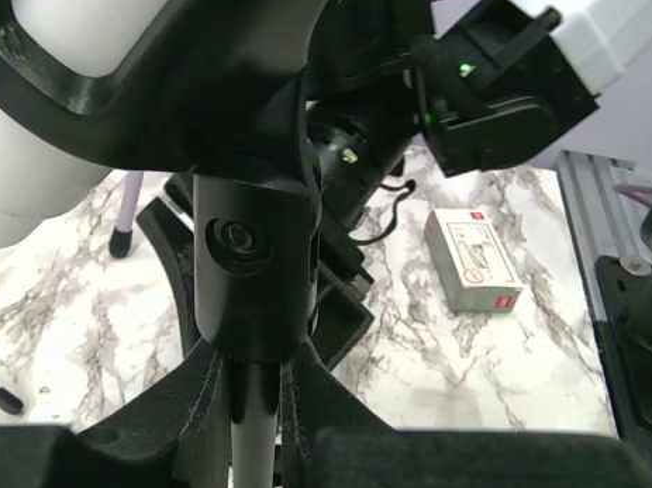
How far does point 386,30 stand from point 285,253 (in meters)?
0.189

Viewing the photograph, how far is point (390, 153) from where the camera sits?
28.6 centimetres

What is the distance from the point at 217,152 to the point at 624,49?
0.828ft

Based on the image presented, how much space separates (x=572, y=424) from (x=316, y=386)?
15.40 inches

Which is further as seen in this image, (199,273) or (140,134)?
(199,273)

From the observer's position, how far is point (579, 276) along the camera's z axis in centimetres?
55.7

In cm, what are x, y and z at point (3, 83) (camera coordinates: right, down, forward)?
(-4.6, -2.3, 7.5)

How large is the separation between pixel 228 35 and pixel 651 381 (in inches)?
19.28

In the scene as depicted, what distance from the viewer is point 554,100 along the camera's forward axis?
275mm

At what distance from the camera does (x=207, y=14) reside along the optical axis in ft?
0.227

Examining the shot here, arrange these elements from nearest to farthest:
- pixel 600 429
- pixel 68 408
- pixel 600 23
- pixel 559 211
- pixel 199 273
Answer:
pixel 199 273, pixel 600 23, pixel 68 408, pixel 600 429, pixel 559 211

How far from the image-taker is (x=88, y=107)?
0.252ft

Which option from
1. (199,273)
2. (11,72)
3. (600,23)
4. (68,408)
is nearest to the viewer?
(11,72)

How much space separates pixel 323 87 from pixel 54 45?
0.635 ft

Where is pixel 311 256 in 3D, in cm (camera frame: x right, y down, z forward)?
(-0.3, 0.2, 10.3)

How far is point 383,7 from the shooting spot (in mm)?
246

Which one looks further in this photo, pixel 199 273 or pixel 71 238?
pixel 71 238

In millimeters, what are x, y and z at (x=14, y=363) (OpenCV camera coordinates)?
(-234, 90, 392)

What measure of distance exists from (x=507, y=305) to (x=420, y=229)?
12.6cm

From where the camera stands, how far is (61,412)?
1.208 feet

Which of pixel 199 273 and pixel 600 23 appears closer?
pixel 199 273

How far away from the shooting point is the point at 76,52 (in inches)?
2.95

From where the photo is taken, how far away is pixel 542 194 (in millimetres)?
662
